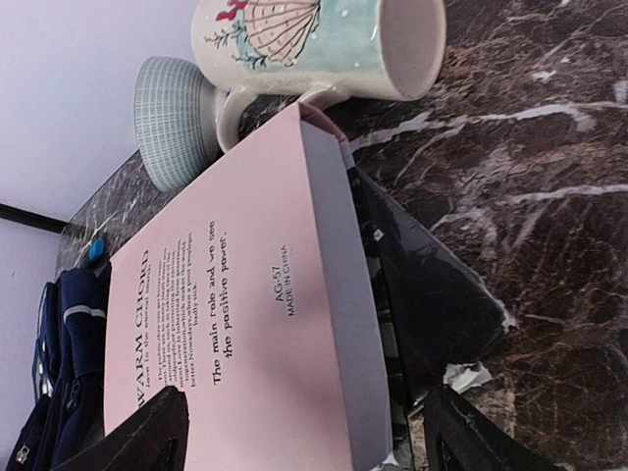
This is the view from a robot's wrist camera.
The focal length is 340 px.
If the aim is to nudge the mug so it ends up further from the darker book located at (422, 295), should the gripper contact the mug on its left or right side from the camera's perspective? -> Right.
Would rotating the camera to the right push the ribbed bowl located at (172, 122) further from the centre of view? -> Yes.
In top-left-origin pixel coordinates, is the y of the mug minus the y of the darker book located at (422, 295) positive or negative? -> Negative.
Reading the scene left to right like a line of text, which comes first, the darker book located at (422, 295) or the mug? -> The mug.
